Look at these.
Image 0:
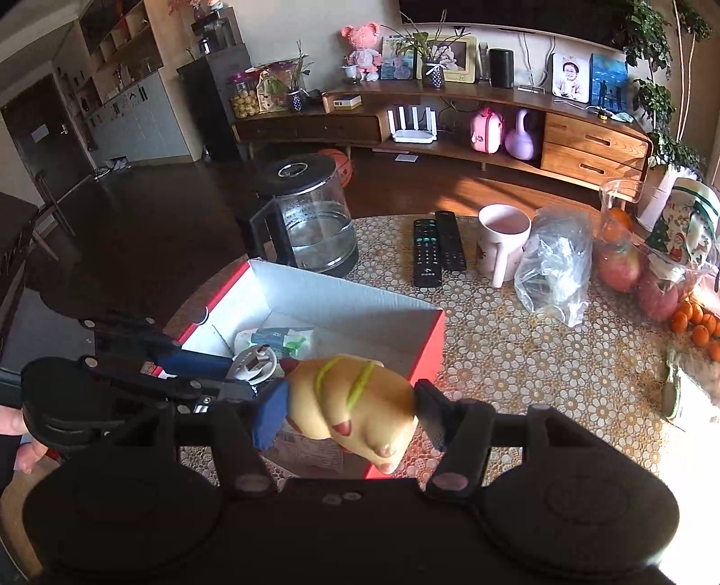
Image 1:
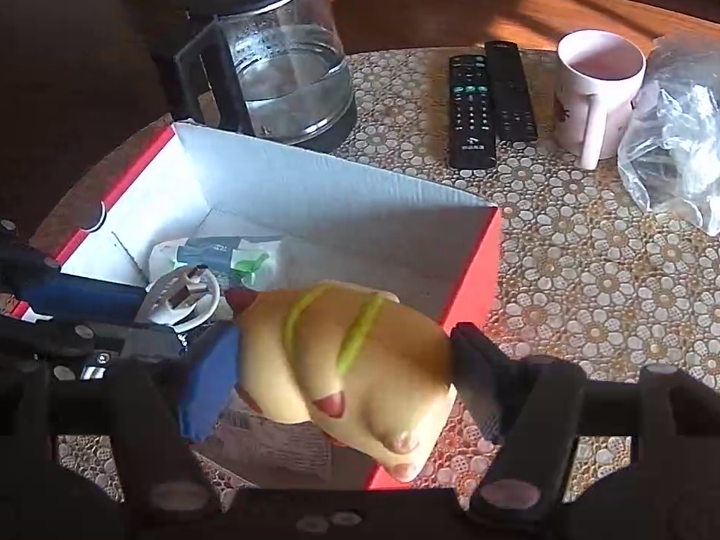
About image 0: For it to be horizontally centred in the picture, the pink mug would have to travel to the left.
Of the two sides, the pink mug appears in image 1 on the right.
